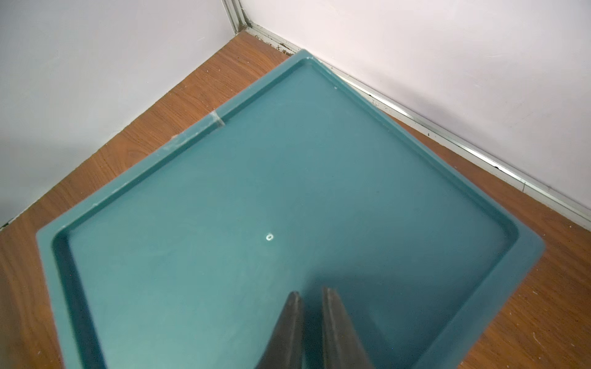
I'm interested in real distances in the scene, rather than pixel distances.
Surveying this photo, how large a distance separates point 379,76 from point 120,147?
54.8cm

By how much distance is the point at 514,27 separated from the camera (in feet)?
0.707

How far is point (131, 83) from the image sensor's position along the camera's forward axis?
461 mm

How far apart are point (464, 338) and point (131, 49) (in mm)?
641

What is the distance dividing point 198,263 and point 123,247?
0.152ft

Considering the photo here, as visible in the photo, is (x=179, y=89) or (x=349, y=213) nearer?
(x=349, y=213)

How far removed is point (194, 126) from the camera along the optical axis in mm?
146

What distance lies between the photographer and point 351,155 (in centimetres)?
13.7

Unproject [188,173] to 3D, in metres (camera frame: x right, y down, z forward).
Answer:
(-0.074, -0.007, 0.137)

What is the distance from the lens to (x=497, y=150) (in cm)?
31.9

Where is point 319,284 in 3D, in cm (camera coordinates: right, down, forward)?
(1.0, 4.9, 10.8)

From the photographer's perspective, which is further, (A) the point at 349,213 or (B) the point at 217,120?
(B) the point at 217,120

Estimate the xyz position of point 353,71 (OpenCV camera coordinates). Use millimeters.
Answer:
(101, -202, 393)

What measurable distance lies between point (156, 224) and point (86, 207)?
4.5 centimetres

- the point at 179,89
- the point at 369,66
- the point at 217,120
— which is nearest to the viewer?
the point at 217,120

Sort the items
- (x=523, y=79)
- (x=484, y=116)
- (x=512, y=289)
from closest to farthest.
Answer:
(x=512, y=289) < (x=523, y=79) < (x=484, y=116)

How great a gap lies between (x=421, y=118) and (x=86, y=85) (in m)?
0.643

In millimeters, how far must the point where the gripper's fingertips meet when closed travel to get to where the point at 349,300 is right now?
23

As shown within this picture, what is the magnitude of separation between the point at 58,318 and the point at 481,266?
218mm

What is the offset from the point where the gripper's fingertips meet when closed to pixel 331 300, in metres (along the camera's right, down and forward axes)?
(0.007, -0.008, -0.012)

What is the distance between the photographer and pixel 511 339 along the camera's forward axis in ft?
0.874

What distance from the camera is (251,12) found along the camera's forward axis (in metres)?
0.478

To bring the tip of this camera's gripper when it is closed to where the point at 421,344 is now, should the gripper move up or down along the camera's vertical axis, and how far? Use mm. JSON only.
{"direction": "down", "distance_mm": 20}

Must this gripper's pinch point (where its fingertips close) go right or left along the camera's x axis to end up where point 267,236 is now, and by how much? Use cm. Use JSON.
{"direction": "left", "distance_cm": 2.4}

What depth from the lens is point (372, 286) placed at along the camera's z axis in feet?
0.355

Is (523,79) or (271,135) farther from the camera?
(523,79)

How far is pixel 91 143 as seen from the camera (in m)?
0.453
